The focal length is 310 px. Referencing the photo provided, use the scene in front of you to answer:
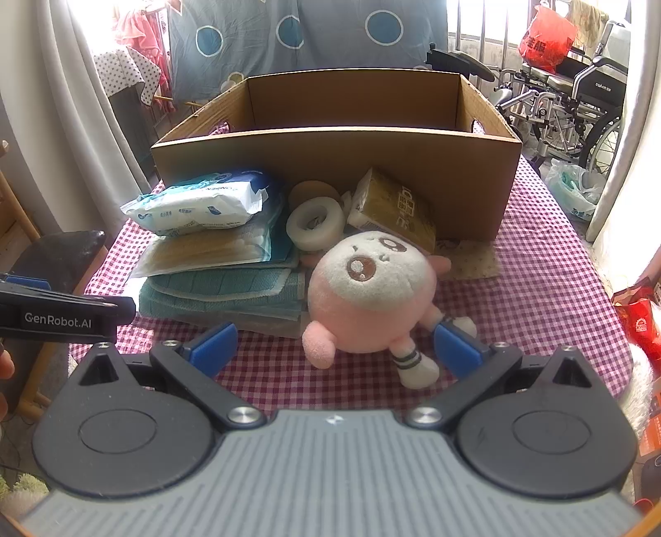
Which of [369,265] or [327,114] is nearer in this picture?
[369,265]

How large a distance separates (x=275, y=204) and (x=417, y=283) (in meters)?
0.141

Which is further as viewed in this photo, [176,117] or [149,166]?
[176,117]

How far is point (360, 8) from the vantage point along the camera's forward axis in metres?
1.303

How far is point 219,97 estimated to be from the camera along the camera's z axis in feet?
1.334

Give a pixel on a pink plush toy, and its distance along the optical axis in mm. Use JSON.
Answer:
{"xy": [368, 298], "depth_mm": 185}

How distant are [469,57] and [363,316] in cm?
134.8

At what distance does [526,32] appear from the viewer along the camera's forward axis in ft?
2.982

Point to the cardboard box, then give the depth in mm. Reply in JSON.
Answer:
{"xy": [331, 161], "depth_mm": 260}

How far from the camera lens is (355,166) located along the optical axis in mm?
260

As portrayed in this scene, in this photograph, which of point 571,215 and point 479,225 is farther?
point 571,215

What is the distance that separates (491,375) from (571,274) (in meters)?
0.285

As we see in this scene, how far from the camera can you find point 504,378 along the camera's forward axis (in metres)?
0.075

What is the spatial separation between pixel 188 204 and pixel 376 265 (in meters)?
0.145

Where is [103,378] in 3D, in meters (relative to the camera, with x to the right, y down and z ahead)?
(-0.077, 0.040, 0.076)

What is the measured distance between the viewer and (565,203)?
99.9 centimetres

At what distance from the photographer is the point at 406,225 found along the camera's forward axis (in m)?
0.242

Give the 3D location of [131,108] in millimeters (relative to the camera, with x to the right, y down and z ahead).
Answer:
(-1125, -838, 1301)

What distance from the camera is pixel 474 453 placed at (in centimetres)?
4.8
